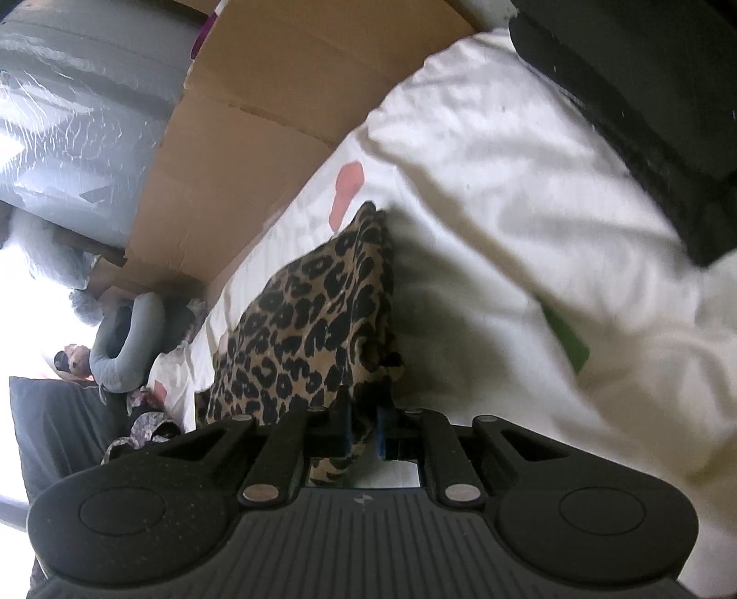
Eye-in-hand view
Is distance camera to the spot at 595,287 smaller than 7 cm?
No.

